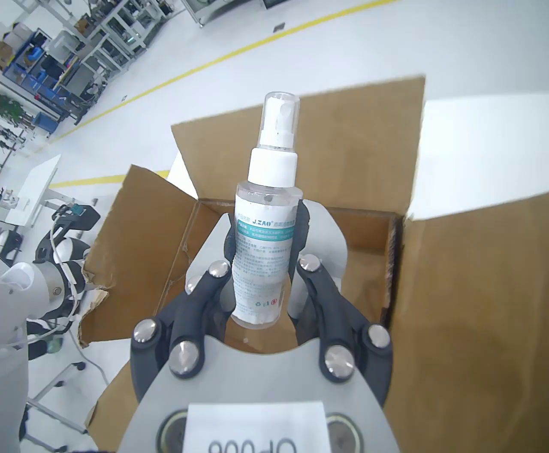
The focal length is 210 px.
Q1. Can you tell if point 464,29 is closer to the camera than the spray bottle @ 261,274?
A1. no

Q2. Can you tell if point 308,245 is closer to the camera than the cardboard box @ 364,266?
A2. yes

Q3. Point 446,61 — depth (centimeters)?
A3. 101.9 centimeters

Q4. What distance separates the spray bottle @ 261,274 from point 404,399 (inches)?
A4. 5.9 inches

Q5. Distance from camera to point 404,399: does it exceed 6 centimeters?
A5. yes

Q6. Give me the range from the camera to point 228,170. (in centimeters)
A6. 28.7 centimeters

